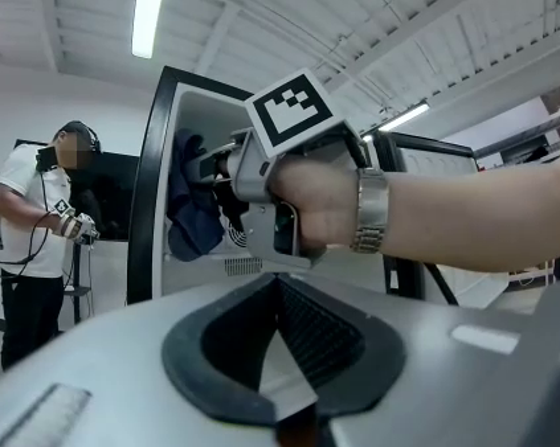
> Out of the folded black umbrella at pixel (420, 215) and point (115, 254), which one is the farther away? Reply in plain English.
I'd need a view that shows the folded black umbrella, and this one doesn't.
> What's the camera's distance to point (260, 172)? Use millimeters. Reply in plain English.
The distance from the camera to point (260, 172) is 149 millimetres.
